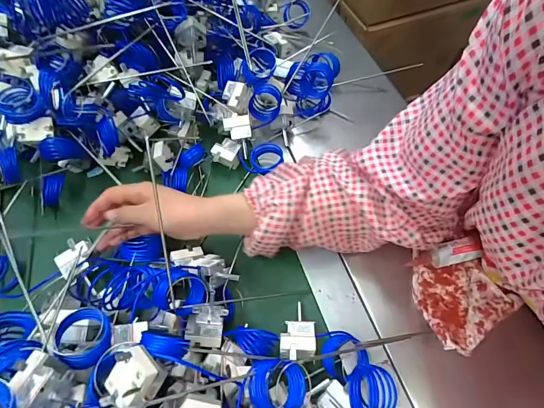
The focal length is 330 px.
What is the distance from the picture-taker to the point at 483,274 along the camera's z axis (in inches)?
14.75

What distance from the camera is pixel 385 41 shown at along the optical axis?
1076mm

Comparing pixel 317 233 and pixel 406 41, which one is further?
pixel 406 41

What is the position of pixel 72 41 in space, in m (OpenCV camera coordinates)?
(-0.242, -0.198, 0.400)

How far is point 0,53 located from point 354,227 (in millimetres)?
465

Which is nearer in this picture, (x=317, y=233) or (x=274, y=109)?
(x=317, y=233)

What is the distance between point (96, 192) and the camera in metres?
0.455

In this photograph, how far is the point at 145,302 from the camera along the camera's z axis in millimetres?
335

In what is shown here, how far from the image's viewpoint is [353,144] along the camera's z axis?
20.40 inches

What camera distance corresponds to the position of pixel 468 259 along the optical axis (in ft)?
1.276

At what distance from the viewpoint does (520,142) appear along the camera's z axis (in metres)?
0.214

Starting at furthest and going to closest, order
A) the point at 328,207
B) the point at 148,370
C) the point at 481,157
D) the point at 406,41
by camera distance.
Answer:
the point at 406,41, the point at 328,207, the point at 481,157, the point at 148,370

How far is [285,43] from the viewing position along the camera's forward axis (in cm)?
56.0

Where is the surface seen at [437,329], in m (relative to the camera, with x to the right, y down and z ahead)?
(0.170, 0.128, 0.337)

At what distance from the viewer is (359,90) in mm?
542

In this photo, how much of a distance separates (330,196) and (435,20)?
3.370ft

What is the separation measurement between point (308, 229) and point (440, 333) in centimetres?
16.9

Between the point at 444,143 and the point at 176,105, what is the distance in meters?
0.325

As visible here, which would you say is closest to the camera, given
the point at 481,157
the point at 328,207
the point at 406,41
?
the point at 481,157

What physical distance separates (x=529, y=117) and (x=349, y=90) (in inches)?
14.10

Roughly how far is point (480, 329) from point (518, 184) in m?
0.192

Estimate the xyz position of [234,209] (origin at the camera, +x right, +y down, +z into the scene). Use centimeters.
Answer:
(-4.0, 0.6, 35.5)

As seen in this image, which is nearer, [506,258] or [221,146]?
[506,258]
